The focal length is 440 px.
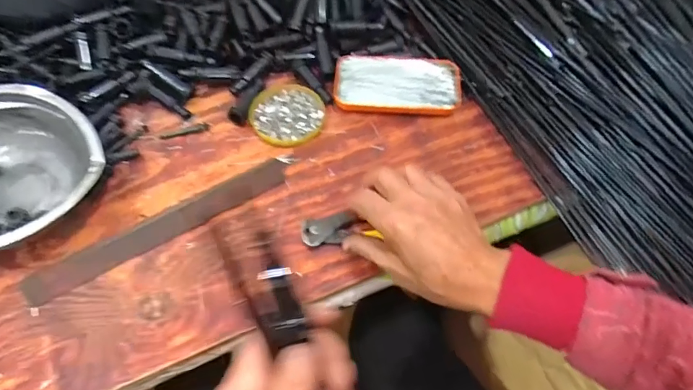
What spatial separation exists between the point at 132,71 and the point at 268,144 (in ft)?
0.692

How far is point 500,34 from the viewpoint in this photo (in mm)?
535

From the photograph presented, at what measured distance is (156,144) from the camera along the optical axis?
20.16 inches

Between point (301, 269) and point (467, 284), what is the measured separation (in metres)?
0.174

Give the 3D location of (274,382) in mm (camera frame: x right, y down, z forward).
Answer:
(-43, 112, 264)

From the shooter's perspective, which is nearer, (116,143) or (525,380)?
(116,143)

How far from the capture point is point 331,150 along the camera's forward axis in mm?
498

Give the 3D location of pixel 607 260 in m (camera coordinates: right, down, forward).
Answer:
(0.258, 0.065, 0.435)

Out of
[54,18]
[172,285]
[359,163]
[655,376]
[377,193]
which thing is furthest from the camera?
[54,18]

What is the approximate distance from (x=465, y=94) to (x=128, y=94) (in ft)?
1.354

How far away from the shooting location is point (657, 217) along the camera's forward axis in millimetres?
445

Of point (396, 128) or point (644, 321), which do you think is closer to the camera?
point (644, 321)

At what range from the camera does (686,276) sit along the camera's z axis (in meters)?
0.424

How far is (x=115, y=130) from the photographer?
0.517 meters

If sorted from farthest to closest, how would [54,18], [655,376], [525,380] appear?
[525,380] > [54,18] > [655,376]

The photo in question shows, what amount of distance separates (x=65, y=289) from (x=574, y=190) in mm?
528

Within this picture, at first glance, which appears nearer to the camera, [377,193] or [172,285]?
[377,193]

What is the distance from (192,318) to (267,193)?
0.146 meters

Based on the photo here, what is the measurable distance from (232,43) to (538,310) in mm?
463

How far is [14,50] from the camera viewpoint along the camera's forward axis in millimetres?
543

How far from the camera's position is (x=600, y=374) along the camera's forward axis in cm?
30.7

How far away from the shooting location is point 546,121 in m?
0.500

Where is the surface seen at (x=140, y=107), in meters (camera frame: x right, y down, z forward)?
(-0.255, -0.109, 0.546)
